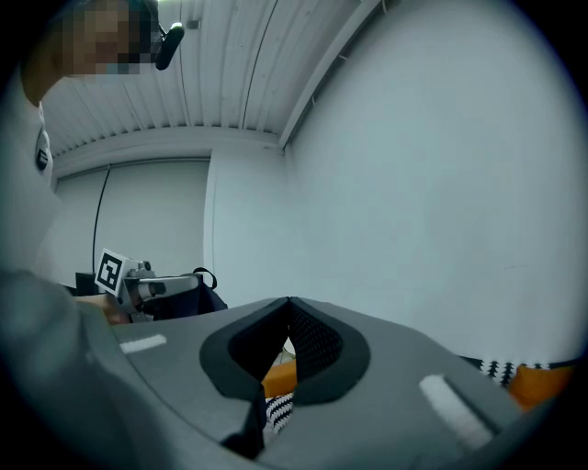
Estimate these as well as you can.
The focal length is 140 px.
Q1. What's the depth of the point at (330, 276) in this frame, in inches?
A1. Approximately 47.0 in.

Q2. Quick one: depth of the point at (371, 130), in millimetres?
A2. That's 735 mm.

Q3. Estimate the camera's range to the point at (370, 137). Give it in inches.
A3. The depth is 29.7 in.

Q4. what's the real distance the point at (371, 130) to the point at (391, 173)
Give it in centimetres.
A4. About 34.9 cm.

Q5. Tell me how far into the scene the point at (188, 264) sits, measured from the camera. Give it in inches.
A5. Close to 55.9 in.

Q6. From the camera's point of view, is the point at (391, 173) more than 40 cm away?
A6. yes

